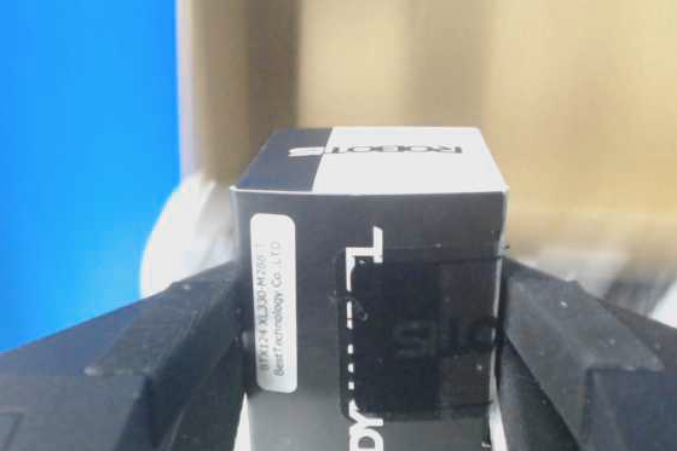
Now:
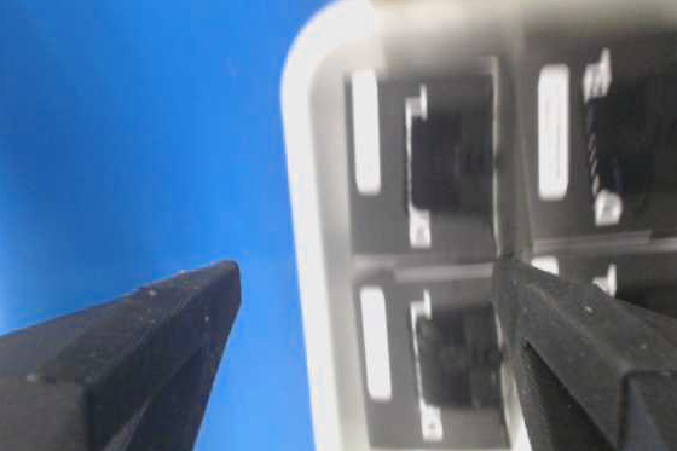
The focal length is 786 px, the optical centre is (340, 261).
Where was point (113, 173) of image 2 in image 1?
[19, 206]
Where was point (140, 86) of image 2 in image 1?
[44, 139]
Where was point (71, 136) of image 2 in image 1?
out of view
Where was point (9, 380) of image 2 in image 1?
on the gripper
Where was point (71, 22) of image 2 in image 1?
out of view
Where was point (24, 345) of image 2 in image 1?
on the gripper
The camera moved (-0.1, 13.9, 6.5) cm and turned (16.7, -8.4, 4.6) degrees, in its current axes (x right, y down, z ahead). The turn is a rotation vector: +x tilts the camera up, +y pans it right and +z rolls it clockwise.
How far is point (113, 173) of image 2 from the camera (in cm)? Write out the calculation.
Match in image 1: (19, 206)
Lens distortion: small
With the camera's turn undone = (19, 206) rotated by (-16.7, 8.4, -4.6) degrees = (147, 457)
Parallax in y = 457 - 173 = 284 px
Pixels from centre = 457 - 261 = 196 px
Depth = (focal length · move down - pixels from centre · move ahead) / parallax = (786 · 13.9 - 196 · 6.5) / 284 = (10925.4 - 1274) / 284 = 9651.4 / 284 = 34.0 cm
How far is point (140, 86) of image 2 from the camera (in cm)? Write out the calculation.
Match in image 1: (44, 139)
Lens distortion: small
With the camera's turn undone = (44, 139) rotated by (-16.7, 8.4, -4.6) degrees = (170, 389)
Parallax in y = 389 - 86 = 303 px
Pixels from centre = 389 - 261 = 128 px
Depth = (focal length · move down - pixels from centre · move ahead) / parallax = (786 · 13.9 - 128 · 6.5) / 303 = (10925.4 - 832) / 303 = 10093.4 / 303 = 33.3 cm
